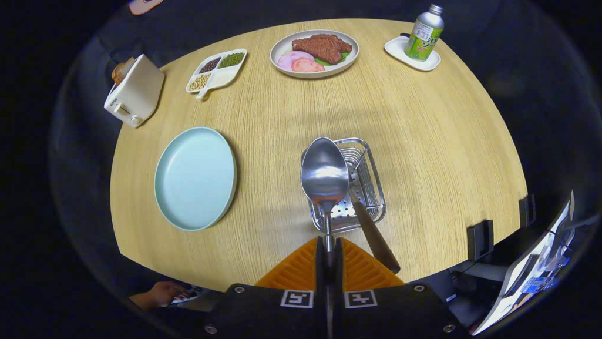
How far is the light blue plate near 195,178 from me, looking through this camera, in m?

~0.332 m

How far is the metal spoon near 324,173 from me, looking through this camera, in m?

~0.154 m

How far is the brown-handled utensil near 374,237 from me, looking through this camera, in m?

~0.138 m

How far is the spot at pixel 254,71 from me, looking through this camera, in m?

~0.402 m

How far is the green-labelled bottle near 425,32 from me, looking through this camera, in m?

~0.233 m

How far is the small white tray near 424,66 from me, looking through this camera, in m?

~0.317 m

